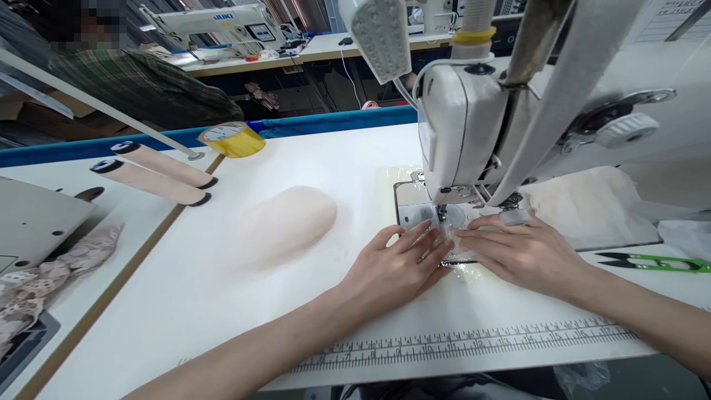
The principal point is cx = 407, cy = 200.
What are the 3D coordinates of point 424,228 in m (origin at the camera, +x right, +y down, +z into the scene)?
(0.021, 0.048, 0.225)

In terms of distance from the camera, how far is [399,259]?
0.18 m

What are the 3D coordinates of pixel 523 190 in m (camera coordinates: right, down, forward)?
(0.173, -0.021, 0.266)

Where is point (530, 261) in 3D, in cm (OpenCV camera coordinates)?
(10.6, 7.0, 15.3)

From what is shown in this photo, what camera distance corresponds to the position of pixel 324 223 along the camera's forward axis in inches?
10.28

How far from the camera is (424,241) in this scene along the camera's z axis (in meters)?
0.22

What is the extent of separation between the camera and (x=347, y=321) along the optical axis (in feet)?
0.52

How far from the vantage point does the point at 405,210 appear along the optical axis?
0.915 ft

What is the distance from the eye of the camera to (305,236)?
25.1 centimetres

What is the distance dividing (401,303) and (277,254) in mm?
195

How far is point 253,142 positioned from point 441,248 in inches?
19.47

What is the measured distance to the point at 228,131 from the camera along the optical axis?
1.328ft

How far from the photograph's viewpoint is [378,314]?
0.17m

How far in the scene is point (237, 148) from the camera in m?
0.38

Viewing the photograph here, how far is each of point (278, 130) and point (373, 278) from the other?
24.41 inches
